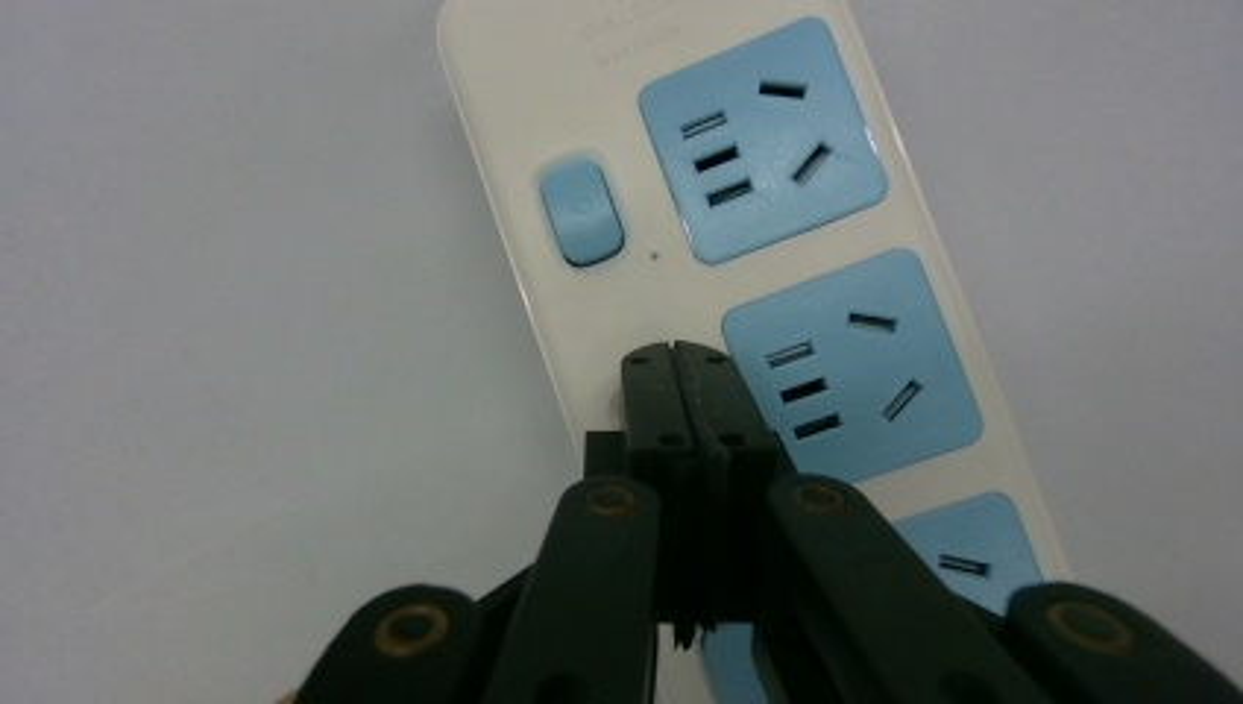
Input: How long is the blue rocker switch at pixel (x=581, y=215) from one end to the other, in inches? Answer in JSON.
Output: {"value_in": 0.7}
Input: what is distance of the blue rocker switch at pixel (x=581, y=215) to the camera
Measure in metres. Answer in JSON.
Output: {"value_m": 0.111}
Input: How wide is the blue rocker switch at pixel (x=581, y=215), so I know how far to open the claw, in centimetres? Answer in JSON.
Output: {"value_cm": 1.1}
